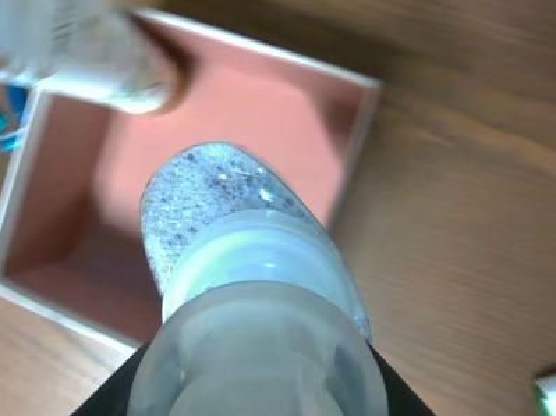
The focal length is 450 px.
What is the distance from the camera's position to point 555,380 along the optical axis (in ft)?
1.003

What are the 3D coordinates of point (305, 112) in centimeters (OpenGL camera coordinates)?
(2.0, 7.0, -33.2)

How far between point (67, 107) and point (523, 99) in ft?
1.005

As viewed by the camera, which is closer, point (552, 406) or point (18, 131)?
point (552, 406)

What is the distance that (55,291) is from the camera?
0.972ft

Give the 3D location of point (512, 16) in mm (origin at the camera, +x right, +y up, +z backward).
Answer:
(158, 130, -311)

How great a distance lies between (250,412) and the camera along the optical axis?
62mm

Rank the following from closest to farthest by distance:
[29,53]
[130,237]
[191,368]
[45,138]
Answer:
1. [191,368]
2. [29,53]
3. [45,138]
4. [130,237]

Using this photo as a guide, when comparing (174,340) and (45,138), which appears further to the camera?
(45,138)

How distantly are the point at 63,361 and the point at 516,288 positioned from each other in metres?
0.356

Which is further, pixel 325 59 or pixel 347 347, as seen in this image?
pixel 325 59

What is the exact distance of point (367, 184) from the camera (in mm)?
329

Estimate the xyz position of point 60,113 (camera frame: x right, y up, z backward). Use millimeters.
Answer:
(-142, 62, -288)

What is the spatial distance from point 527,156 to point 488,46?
0.079m

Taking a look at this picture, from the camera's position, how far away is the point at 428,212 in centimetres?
32.4

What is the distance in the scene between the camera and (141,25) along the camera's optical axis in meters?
0.285

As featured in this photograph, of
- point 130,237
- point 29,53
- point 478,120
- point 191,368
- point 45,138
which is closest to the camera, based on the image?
point 191,368

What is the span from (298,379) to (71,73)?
210 millimetres

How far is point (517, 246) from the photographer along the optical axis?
1.040 ft

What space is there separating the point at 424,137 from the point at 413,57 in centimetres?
5.6

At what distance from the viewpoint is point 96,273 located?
1.170 feet

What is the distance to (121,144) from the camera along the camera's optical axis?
0.352m

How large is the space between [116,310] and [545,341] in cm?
29.3
